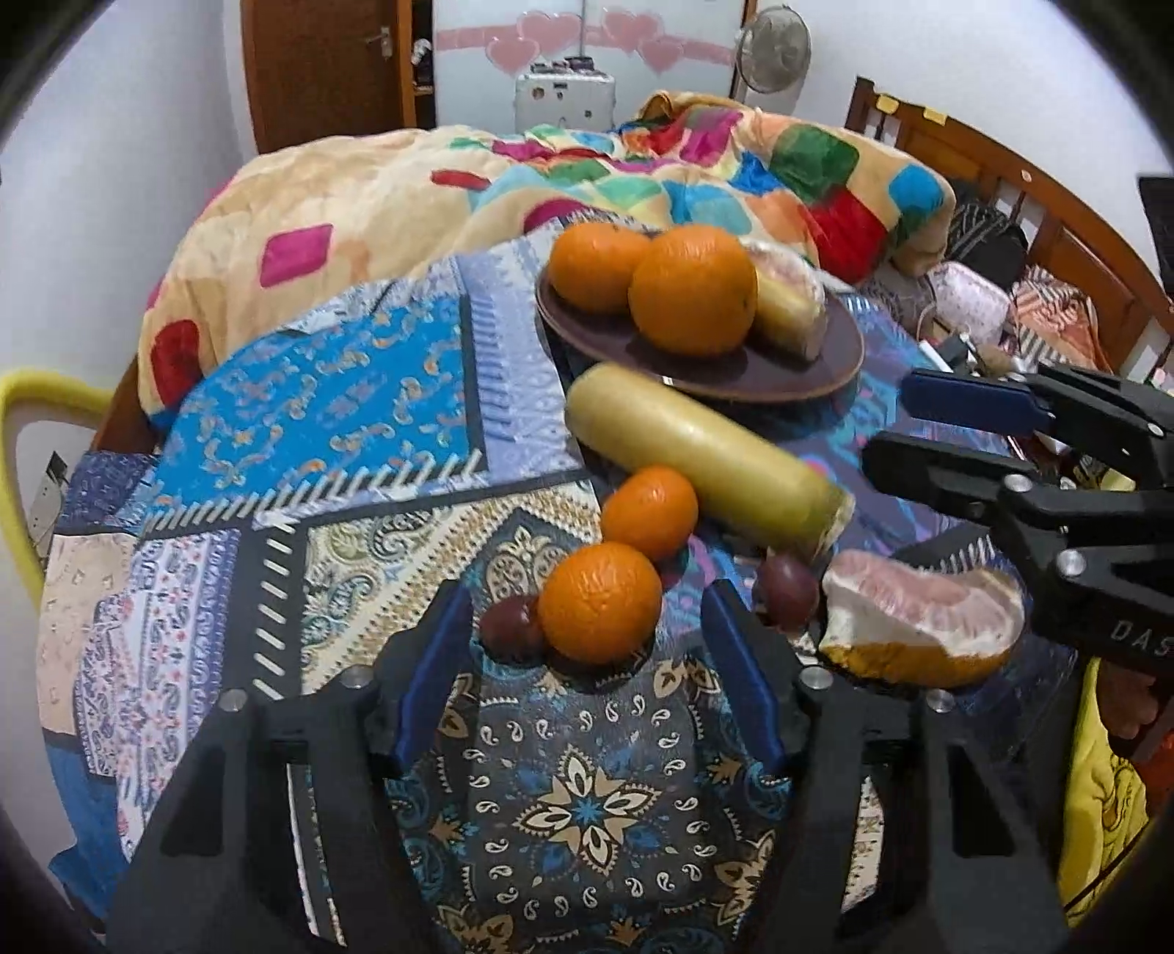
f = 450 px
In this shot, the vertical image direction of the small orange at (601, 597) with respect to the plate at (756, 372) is down.
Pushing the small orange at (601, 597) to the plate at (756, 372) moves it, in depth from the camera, farther
